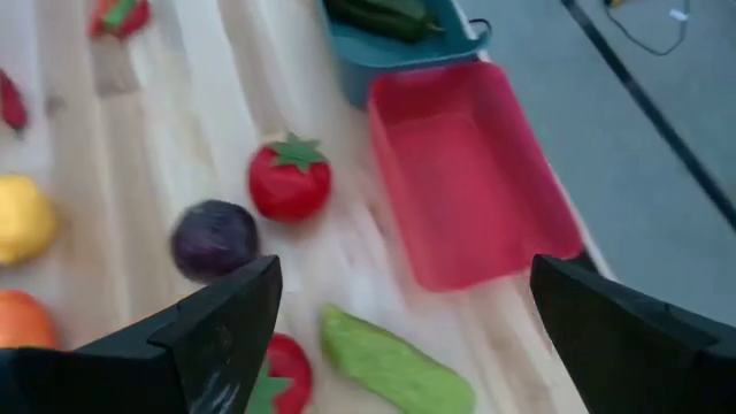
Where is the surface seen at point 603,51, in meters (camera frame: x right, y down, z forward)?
(1.007, -0.694, 1.629)

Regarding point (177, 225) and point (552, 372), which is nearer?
point (177, 225)

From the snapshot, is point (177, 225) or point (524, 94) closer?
point (177, 225)

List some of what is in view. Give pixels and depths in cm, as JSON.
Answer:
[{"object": "red basket", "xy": [470, 171], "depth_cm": 36.9}]

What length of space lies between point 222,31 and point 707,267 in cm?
162.4

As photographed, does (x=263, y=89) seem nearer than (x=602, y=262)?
No

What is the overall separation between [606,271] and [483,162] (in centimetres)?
14.9

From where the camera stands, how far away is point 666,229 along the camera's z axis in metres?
1.314

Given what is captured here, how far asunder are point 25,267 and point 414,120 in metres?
0.353

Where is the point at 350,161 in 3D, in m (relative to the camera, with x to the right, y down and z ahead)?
(-0.023, -0.045, 0.358)

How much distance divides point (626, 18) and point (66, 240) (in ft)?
7.280

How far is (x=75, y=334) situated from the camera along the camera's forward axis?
27.6 centimetres

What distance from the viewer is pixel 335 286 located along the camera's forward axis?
313mm

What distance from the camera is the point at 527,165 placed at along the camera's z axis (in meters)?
0.321

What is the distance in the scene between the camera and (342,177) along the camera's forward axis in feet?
1.151

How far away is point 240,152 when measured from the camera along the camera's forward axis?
34.8 centimetres

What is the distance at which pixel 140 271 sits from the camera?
0.978 feet

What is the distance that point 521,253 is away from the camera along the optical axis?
0.341m
